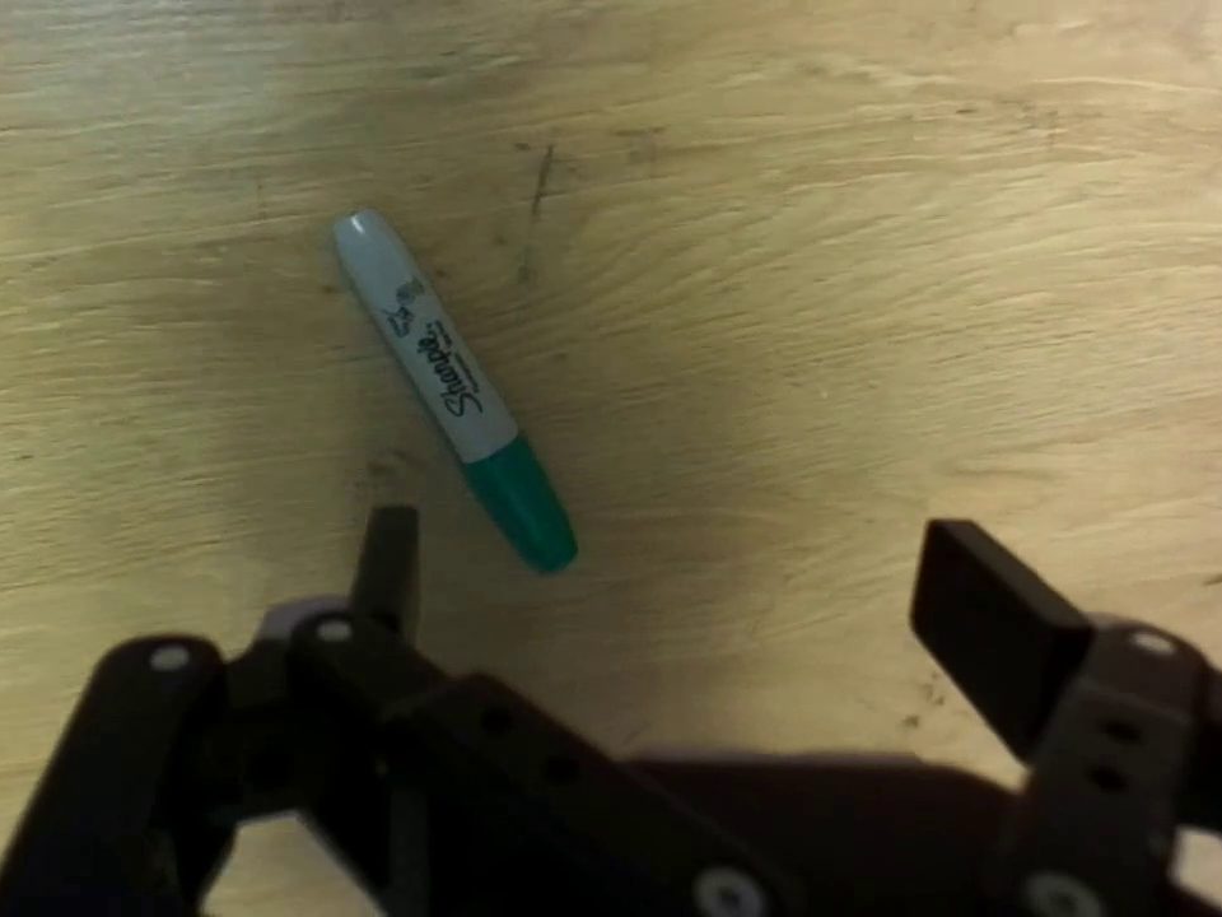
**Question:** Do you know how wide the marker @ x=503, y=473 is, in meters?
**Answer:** 0.022 meters

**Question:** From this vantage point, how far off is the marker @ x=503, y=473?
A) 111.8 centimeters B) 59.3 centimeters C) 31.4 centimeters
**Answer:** C)

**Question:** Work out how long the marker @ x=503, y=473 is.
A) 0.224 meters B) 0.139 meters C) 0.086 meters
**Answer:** B)

